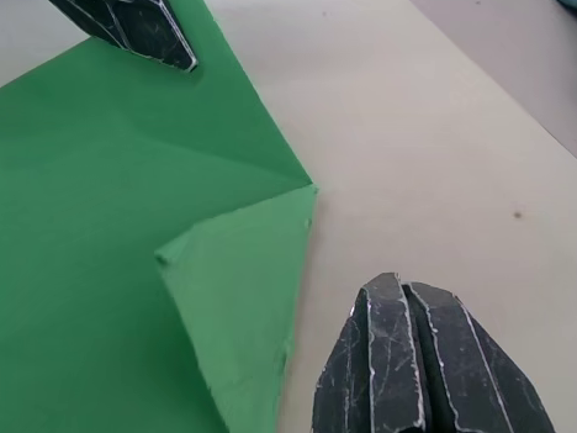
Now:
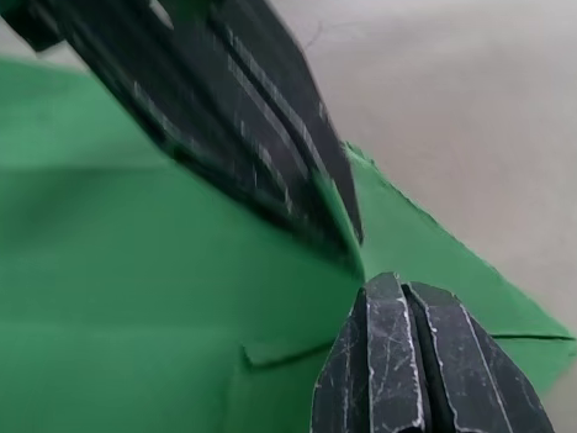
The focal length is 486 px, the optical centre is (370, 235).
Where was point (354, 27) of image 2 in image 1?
hidden
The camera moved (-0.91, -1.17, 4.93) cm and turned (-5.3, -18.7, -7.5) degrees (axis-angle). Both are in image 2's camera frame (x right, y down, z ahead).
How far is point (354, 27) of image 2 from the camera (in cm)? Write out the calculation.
Match in image 1: hidden, so can't triangulate
Depth by eye ≈ 16.1 cm
